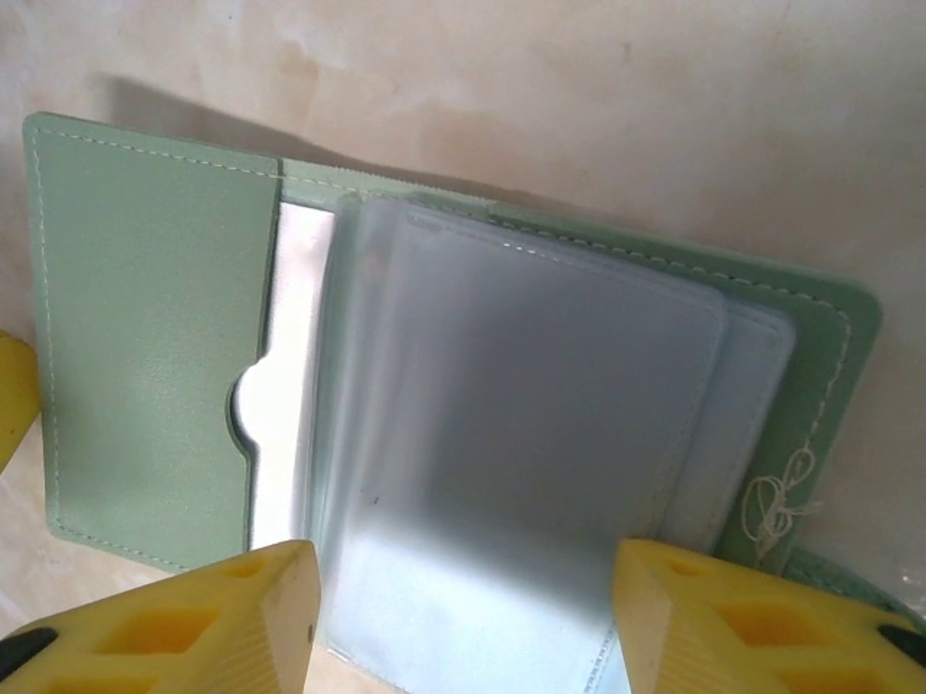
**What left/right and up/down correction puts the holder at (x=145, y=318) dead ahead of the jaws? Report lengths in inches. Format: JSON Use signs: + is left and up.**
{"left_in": 2.7, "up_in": 1.0}

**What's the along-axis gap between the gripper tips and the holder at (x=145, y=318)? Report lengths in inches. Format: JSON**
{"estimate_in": 1.8}

